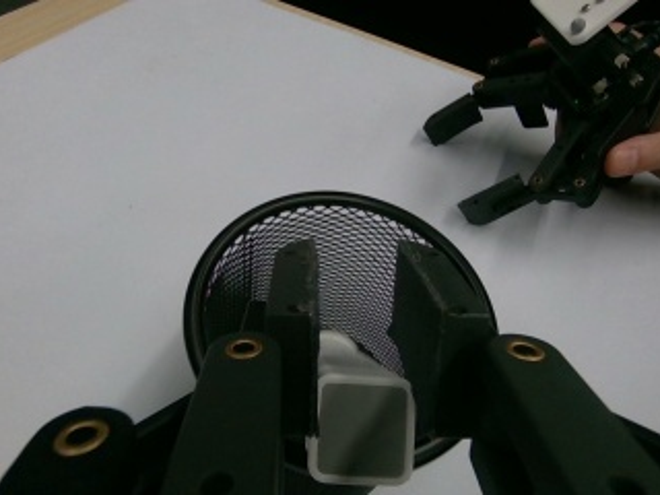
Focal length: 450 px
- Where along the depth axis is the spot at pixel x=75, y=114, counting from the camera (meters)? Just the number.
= 0.311
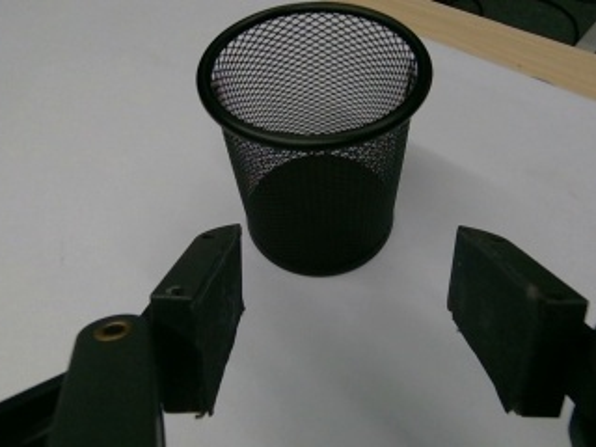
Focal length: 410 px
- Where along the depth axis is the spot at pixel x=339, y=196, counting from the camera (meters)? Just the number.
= 0.165
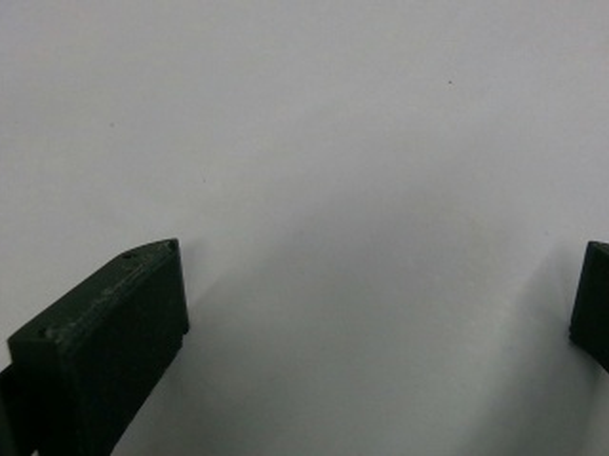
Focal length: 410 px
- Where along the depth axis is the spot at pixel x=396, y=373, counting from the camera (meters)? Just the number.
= 0.092
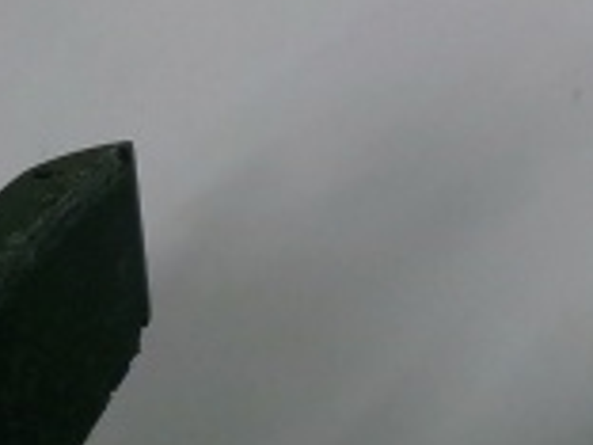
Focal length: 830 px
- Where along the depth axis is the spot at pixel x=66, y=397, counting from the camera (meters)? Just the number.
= 0.081
